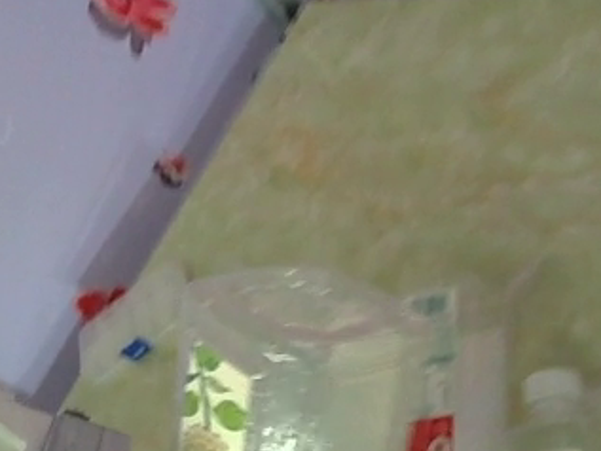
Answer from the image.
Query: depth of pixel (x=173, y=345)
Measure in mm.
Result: About 657 mm.
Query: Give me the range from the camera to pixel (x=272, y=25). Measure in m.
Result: About 0.894 m.
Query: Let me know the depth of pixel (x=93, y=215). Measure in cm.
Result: About 78.9 cm.
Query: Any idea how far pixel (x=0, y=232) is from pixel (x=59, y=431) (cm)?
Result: About 56.7 cm.
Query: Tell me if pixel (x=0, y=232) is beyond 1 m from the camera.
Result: No.
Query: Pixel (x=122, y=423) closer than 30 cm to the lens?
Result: No.
